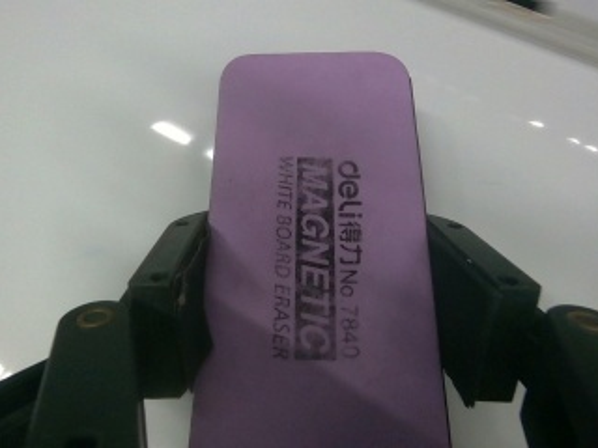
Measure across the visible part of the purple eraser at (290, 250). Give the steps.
True span ~ 4.3 cm
Endpoints: (210, 250), (427, 250)
Span in pixels = 427 - 210 = 217 px
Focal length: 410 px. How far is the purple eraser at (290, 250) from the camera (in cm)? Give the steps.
Depth = focal length * true span / span in pixels = 410 * 4.3 / 217 = 8.1 cm
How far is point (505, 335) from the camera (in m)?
0.065
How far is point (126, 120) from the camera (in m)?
0.138
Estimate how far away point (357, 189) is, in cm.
8.3
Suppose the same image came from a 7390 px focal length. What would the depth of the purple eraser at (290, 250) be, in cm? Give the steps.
Depth = focal length * true span / span in pixels = 7390 * 4.3 / 217 = 146.4 cm
